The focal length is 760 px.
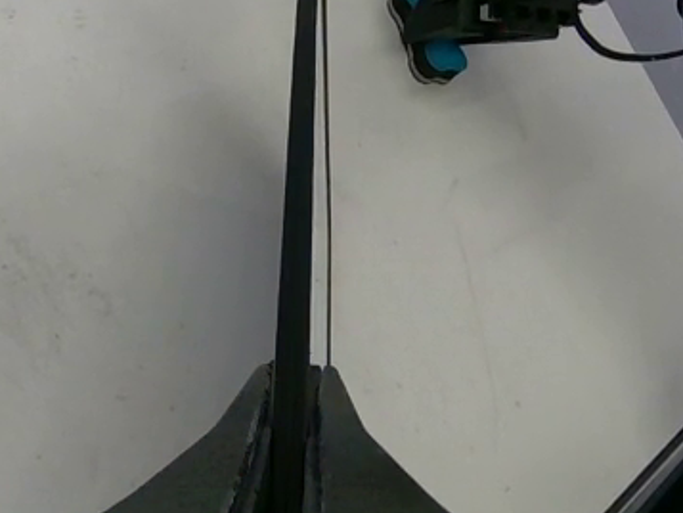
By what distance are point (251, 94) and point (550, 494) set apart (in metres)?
0.307

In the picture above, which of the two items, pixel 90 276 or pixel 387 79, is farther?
pixel 387 79

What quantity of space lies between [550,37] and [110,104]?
28.0 centimetres

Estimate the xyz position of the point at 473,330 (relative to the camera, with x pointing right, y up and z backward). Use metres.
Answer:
(0.084, -0.047, -0.482)

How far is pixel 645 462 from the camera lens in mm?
530

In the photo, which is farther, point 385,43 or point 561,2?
point 385,43

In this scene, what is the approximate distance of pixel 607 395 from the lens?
53.3cm

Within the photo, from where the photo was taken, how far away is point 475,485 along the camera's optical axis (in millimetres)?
437

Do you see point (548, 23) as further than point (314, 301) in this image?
Yes

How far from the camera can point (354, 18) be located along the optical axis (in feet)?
1.725

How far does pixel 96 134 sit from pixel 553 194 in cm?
35.0

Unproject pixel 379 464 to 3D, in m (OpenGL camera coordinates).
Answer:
(0.005, -0.026, -0.093)

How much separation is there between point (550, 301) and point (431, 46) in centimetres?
19.6

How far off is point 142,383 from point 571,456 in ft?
0.955

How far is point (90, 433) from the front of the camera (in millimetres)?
327

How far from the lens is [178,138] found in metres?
0.410

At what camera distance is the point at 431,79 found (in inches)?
20.96

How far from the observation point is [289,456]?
3.78 inches

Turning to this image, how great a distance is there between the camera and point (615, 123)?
26.45 inches

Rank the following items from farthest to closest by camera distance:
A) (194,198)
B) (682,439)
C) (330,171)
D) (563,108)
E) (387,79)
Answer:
1. (563,108)
2. (682,439)
3. (387,79)
4. (330,171)
5. (194,198)

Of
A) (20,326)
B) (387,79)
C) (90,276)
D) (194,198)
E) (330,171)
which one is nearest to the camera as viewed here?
(20,326)

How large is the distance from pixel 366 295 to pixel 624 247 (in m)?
0.274

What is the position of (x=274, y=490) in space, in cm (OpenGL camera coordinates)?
(-0.8, -2.7, -8.7)
